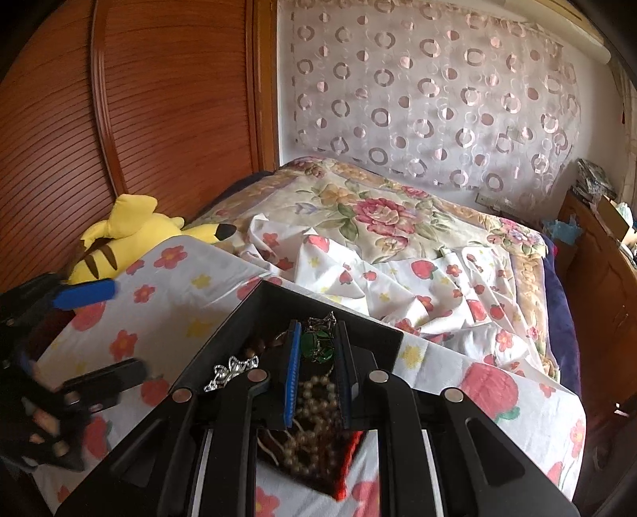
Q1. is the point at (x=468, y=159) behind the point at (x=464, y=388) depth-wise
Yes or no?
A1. yes

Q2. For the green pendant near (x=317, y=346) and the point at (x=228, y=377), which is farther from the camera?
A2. the point at (x=228, y=377)

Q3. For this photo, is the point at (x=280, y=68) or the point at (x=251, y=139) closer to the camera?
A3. the point at (x=251, y=139)

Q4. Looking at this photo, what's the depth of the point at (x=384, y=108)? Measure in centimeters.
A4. approx. 147.2 cm

